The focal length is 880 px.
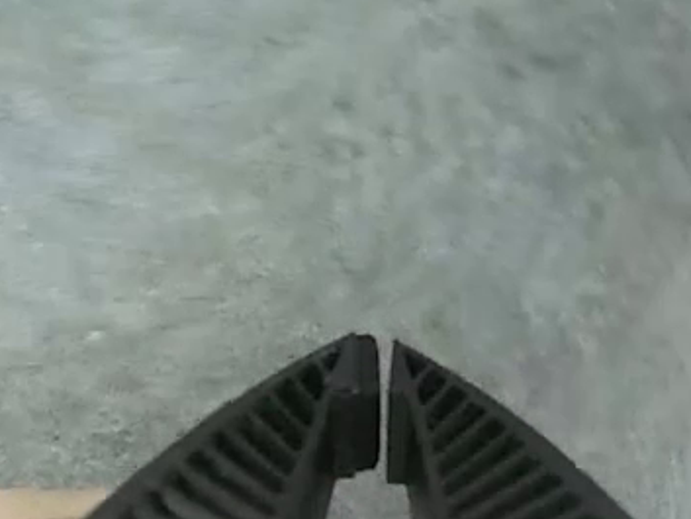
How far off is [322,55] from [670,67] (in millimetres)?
98

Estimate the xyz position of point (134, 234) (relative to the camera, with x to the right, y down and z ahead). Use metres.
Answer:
(-0.055, -0.007, 0.238)

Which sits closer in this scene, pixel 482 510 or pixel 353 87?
pixel 482 510

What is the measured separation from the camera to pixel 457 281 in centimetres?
24.3

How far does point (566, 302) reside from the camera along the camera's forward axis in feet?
0.808

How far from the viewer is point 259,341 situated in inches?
9.48

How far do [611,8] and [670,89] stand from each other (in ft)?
0.093

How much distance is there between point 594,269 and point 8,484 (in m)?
0.167

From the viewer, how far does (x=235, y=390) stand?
0.242 m

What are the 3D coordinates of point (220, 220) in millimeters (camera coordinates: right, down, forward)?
(-33, -10, 238)

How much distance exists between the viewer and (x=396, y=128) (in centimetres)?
23.8

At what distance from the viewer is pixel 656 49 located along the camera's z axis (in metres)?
0.238

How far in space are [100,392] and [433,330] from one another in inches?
3.51

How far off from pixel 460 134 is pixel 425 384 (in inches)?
4.93

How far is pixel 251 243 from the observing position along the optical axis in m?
0.239

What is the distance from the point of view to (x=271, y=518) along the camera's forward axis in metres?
0.098

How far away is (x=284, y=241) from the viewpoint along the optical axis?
0.785 ft

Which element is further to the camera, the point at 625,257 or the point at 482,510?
the point at 625,257

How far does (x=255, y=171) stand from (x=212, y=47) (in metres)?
0.034

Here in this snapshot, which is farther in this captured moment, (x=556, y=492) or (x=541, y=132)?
(x=541, y=132)

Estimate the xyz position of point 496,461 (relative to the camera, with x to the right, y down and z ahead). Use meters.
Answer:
(0.019, 0.025, 0.108)
